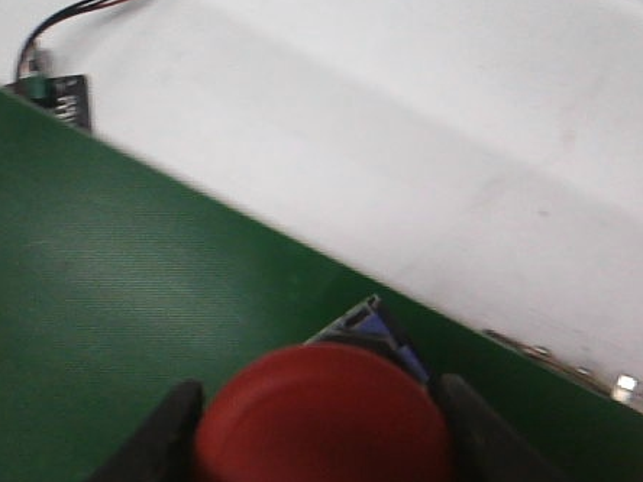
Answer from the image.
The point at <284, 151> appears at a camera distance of 30.3 cm.
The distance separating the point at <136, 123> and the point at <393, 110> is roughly 10.9 cm.
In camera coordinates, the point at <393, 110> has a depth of 30.7 cm.
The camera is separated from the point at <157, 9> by 30.8 cm.
